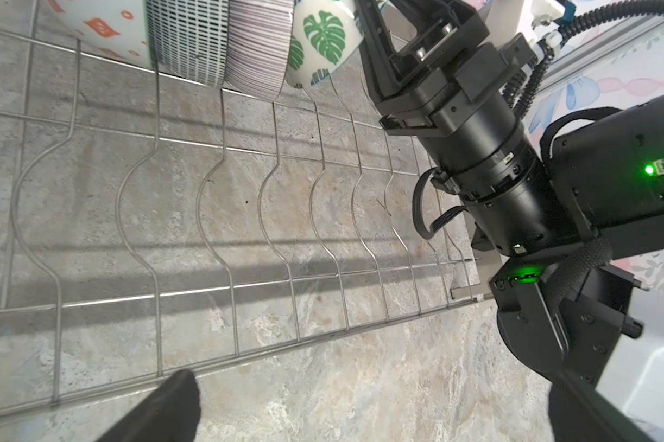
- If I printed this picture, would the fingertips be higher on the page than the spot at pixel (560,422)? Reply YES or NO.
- YES
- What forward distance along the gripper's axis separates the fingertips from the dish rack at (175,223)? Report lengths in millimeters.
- 142 mm
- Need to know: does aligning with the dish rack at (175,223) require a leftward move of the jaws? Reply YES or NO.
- YES
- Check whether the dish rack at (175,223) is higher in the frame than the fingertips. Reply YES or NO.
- YES
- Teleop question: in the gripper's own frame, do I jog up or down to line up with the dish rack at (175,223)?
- down
